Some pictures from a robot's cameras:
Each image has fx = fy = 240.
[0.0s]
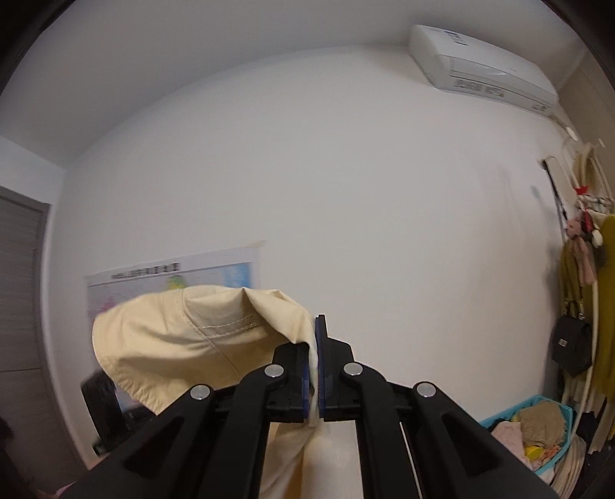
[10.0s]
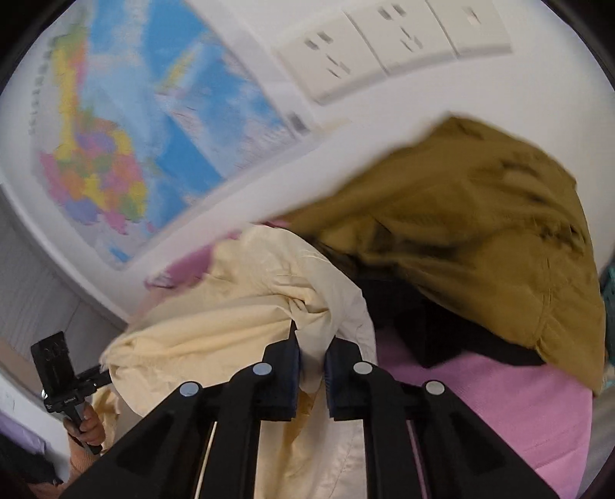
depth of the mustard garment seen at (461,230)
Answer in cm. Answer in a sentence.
The z-distance from the camera to the mustard garment seen at (461,230) is 15.5 centimeters.
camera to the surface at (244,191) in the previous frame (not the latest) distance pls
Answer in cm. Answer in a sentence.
The surface at (244,191) in the previous frame (not the latest) sits 66.4 centimeters from the camera.
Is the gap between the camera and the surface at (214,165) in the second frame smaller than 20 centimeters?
No
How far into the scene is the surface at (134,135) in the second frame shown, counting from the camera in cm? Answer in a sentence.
The distance from the camera to the surface at (134,135) in the second frame shown is 28.9 centimeters.
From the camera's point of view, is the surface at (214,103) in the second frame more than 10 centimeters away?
Yes
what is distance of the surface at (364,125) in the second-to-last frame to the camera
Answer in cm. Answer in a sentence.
The surface at (364,125) in the second-to-last frame lies at roughly 62.8 centimeters from the camera.
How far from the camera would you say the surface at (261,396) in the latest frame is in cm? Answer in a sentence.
Relative to the camera, the surface at (261,396) in the latest frame sits at a depth of 6.8 centimeters.
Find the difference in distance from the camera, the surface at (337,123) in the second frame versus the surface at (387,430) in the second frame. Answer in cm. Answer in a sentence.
The camera's distance to the surface at (337,123) in the second frame is greater than its distance to the surface at (387,430) in the second frame by 19.1 centimeters.
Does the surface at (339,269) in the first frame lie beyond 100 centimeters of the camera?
No
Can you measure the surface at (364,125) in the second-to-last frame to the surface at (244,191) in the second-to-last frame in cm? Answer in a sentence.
The surface at (364,125) in the second-to-last frame and the surface at (244,191) in the second-to-last frame are 41.8 centimeters apart.
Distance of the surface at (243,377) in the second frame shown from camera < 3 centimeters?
No
